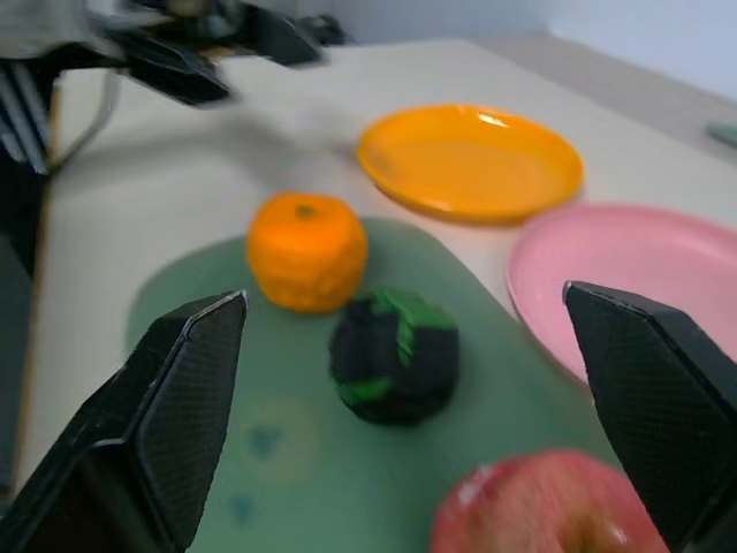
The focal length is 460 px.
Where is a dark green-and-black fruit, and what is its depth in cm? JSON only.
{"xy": [395, 348], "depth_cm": 19.7}
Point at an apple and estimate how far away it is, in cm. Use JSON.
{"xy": [551, 501], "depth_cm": 13.6}
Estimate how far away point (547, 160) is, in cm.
43.2
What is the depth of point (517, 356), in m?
0.258
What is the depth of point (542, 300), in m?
0.291
